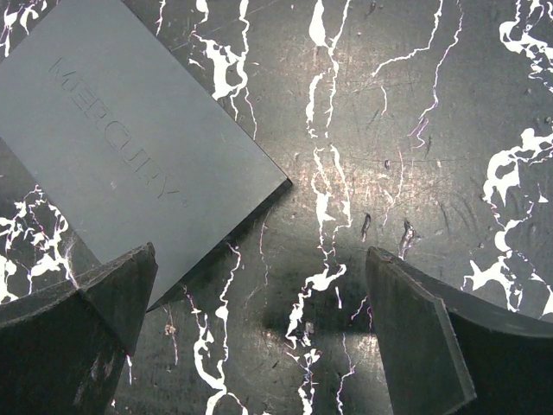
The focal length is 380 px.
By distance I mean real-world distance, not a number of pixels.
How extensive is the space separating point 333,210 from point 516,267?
0.10 meters

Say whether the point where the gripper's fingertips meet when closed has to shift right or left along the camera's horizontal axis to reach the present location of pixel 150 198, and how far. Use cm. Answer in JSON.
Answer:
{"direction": "left", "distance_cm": 5.5}

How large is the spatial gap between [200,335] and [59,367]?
0.13 m

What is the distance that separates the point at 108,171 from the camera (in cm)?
19.1

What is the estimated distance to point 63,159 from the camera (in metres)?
0.20

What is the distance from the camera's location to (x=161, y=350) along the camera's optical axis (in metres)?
0.21

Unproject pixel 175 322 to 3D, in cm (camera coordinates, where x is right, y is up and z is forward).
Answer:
(-5.6, -6.4, 20.8)

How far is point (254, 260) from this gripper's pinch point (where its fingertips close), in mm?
56

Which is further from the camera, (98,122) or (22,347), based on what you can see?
(98,122)

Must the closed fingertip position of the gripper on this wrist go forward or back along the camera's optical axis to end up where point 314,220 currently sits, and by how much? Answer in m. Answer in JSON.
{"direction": "forward", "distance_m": 0.051}

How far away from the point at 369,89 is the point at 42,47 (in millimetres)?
178

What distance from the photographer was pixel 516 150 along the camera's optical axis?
18.8cm

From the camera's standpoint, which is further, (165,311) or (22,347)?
(165,311)

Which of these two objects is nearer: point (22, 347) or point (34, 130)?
point (22, 347)

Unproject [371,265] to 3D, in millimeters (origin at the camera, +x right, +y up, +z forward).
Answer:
(36, -22, 139)

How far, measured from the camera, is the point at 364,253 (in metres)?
0.20

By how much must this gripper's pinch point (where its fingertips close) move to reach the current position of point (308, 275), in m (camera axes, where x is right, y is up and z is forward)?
(0.024, -0.017, 0.050)

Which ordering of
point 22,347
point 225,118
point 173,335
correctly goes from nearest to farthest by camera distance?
point 22,347 → point 225,118 → point 173,335

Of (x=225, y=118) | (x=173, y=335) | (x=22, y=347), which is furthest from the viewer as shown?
(x=173, y=335)

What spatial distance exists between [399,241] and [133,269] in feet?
0.43

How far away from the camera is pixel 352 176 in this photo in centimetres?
19.9

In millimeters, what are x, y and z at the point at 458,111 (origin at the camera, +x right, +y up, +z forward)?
(94, 49, 193)

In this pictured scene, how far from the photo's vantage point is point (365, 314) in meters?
0.19

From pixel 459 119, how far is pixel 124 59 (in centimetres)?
17.6

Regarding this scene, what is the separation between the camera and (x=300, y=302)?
0.20 meters

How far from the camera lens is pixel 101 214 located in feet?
0.62

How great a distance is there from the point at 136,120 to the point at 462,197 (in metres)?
0.17
